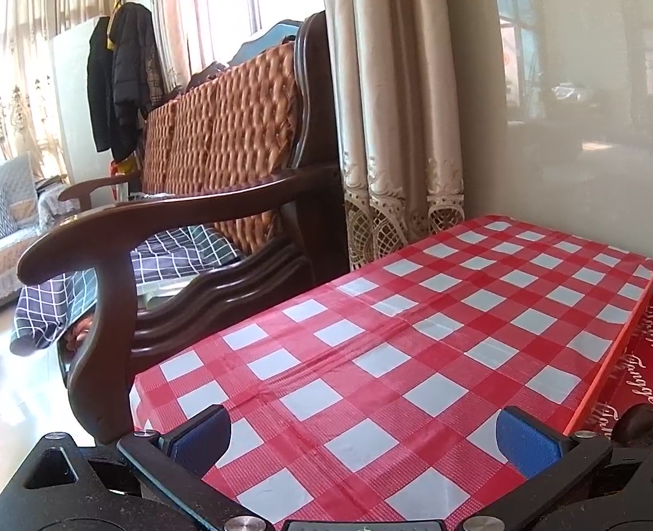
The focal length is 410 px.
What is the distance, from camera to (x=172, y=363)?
331 mm

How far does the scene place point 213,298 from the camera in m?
0.71

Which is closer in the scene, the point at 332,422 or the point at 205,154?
the point at 332,422

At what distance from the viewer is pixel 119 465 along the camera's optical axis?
7.9 cm

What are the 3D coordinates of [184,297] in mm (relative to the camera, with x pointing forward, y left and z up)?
(701, 255, -53)

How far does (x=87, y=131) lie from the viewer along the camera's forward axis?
7.964ft

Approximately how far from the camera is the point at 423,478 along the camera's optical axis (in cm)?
19.3

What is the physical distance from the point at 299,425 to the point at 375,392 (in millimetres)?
56

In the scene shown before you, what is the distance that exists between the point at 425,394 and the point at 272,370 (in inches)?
4.68

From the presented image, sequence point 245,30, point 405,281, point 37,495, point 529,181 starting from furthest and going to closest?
point 245,30 > point 529,181 > point 405,281 > point 37,495

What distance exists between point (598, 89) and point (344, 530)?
0.58 m

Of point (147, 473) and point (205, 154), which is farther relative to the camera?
point (205, 154)

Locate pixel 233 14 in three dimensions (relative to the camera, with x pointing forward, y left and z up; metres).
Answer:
(1.318, 0.373, 0.961)

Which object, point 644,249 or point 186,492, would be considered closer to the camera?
point 186,492

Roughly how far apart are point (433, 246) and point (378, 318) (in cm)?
17.8

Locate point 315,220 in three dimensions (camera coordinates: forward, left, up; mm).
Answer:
(762, 21, 84)

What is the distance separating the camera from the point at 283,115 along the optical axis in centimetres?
76.8

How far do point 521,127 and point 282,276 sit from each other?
492 millimetres

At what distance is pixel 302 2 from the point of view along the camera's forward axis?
1011 millimetres

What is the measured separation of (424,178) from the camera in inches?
25.18

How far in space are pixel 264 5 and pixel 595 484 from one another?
4.821 ft

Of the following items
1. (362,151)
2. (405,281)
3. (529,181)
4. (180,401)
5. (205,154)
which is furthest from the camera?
(205,154)

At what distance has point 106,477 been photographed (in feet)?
0.26
